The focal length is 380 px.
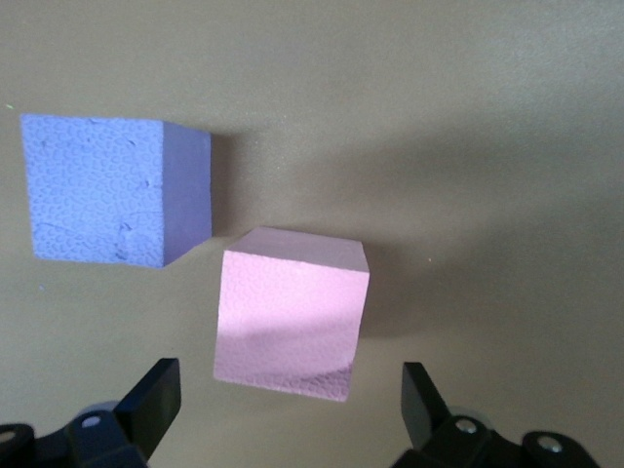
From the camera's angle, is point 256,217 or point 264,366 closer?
point 264,366

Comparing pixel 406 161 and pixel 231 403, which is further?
pixel 231 403

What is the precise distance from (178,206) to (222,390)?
0.427ft

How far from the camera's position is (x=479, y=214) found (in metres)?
0.20

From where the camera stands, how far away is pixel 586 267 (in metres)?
0.20

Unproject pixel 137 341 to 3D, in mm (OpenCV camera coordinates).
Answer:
(-111, 65, 236)

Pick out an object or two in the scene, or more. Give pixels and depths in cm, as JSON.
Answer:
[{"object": "purple block", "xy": [116, 190], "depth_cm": 15.4}, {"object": "pink block", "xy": [292, 313], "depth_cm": 15.6}]

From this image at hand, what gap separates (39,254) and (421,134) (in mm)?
189

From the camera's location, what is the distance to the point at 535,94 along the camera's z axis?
0.621 feet

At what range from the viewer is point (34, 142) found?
0.15 meters

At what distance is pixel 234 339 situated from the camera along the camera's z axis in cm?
16.1

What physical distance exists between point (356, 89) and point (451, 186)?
0.237 feet

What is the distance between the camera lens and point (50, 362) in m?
0.24

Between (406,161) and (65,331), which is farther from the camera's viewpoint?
(65,331)

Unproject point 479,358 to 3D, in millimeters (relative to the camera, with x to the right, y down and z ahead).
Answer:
(96, 70, 219)

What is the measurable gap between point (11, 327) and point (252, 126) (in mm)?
204

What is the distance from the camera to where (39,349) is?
244 millimetres

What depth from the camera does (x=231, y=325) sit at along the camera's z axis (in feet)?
0.52
